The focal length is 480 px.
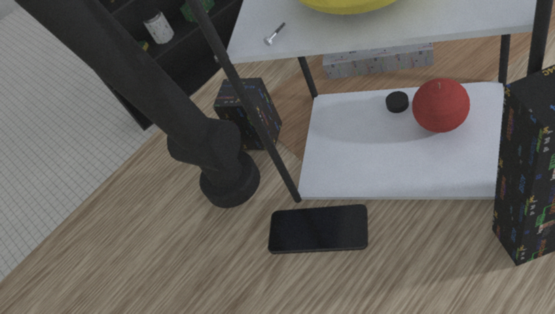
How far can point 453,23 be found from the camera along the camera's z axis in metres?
0.45

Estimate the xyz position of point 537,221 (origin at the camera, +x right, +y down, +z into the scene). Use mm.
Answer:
(280, 69, 515)

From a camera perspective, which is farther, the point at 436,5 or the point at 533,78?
the point at 436,5

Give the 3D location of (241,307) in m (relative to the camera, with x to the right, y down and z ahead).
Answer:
(-0.050, 0.214, 0.678)

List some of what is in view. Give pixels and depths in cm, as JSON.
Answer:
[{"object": "bolt", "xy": [269, 39], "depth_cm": 50.5}, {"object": "cap", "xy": [397, 102], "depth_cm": 77.8}, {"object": "box", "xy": [237, 114], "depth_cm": 76.5}, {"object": "phone", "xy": [319, 229], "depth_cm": 70.3}]

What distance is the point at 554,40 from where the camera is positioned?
30.86 inches

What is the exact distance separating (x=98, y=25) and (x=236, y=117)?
314mm

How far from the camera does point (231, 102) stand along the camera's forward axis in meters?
0.76

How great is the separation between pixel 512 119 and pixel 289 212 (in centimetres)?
37.8

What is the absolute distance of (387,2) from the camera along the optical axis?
1.492ft

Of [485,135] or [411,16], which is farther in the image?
[485,135]

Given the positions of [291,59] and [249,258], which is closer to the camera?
[249,258]

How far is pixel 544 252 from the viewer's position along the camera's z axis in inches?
23.09

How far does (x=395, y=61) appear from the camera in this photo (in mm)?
832

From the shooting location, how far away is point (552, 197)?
1.579 feet

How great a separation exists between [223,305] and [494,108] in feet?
1.65

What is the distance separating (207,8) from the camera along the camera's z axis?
200.9 cm

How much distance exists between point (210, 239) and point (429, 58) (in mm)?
477
